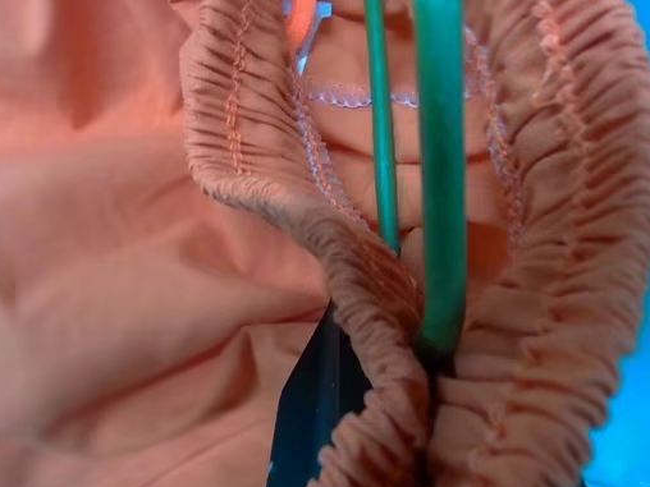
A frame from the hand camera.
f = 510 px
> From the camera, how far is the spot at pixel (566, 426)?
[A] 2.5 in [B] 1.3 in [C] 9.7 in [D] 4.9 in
A
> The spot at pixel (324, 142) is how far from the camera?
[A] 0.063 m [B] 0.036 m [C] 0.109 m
C
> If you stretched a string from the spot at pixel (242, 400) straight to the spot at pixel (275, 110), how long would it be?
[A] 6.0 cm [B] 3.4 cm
A
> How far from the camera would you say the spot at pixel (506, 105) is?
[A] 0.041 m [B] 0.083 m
B
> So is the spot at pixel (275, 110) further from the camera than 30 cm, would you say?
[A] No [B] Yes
A
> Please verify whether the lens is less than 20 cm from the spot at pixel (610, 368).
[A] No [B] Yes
B
